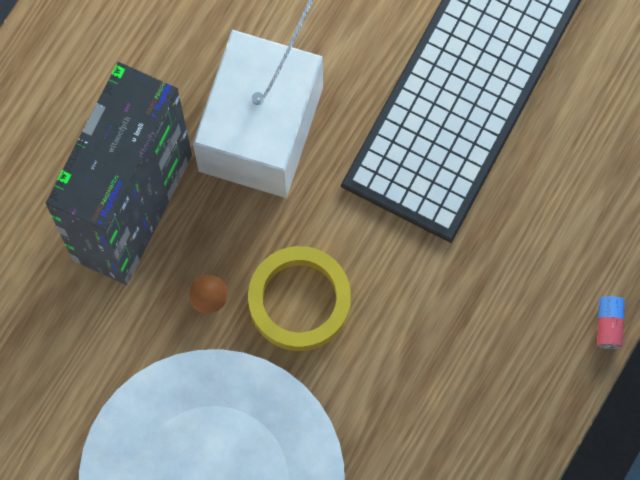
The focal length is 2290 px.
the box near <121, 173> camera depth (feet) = 7.0
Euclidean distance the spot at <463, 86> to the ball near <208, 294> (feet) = 1.1
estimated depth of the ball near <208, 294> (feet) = 7.6
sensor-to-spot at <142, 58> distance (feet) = 7.9
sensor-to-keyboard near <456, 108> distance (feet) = 7.8
